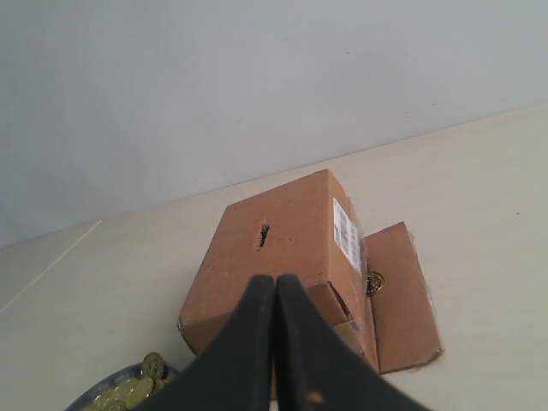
With respect to the gripper, is the white barcode label at pixel (347, 239) located on the left or on the right?
right
With respect to the gripper, is the gold coin at pixel (152, 367) located on the left or on the right?
left
With respect to the gripper, is the box at pixel (297, 227) located on the left or on the right?
right
I'd like to know the vertical offset, gripper frame, from my fingers' line to the gold coin at pixel (152, 367).
26.8 centimetres down
How far in the gripper's pointing direction does the white barcode label at pixel (347, 239) lie beyond the fingertips?
23.7 centimetres
